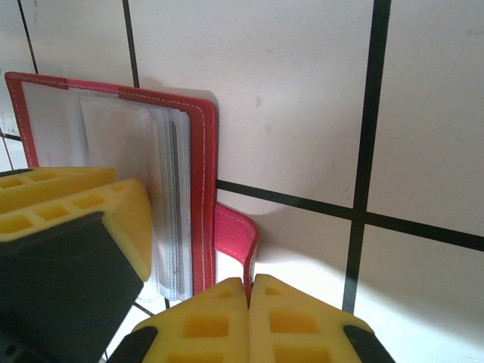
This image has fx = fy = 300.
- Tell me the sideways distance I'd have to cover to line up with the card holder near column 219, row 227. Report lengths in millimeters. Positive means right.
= -11
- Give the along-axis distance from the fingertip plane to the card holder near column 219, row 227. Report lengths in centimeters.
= 3
